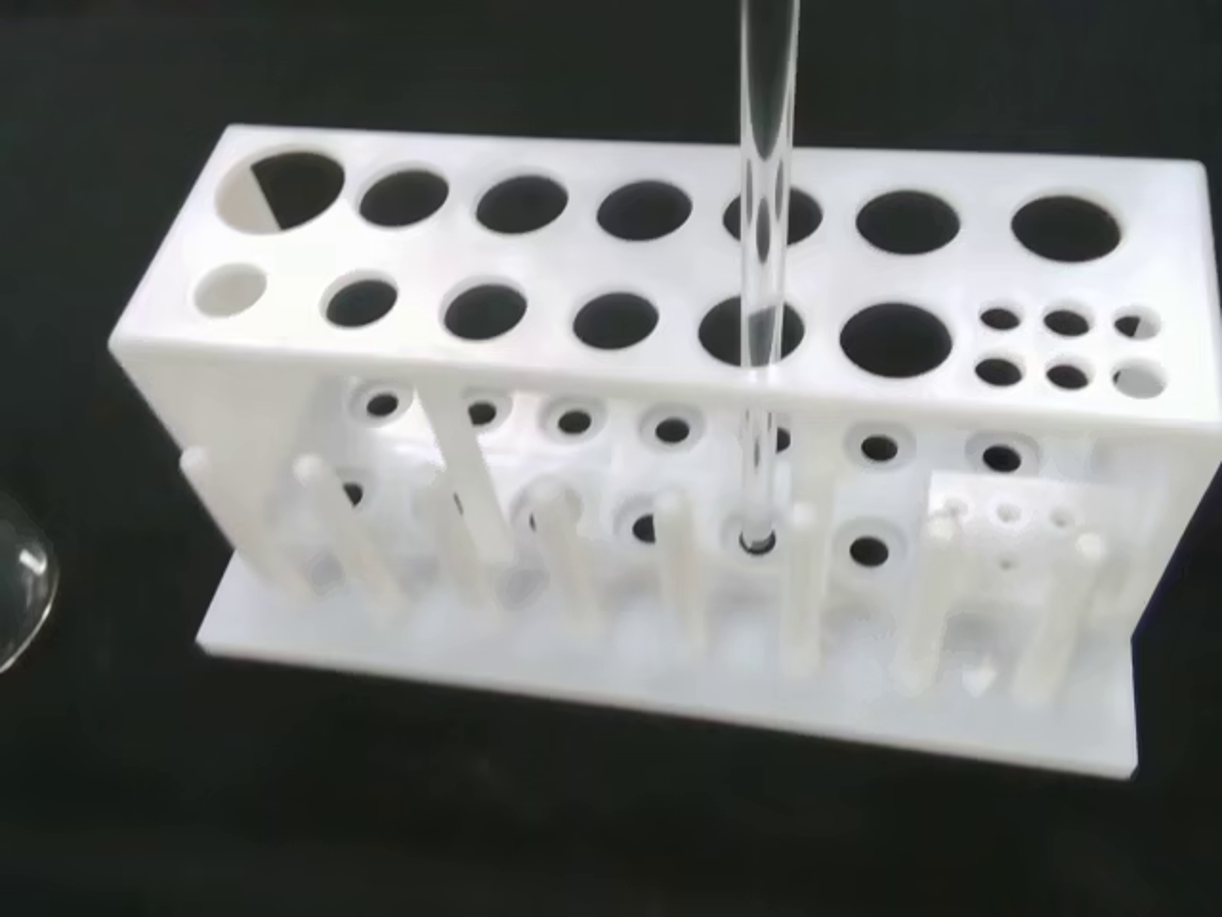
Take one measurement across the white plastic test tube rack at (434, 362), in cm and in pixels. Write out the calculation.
Real size ≈ 13.3 cm
Edge pixels: (651, 709), (677, 146)
Apparent size = √((677 - 651)² + (709 - 146)²) = 564 px
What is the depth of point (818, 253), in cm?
24.5
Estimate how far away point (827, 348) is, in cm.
23.1
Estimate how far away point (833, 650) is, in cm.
28.2
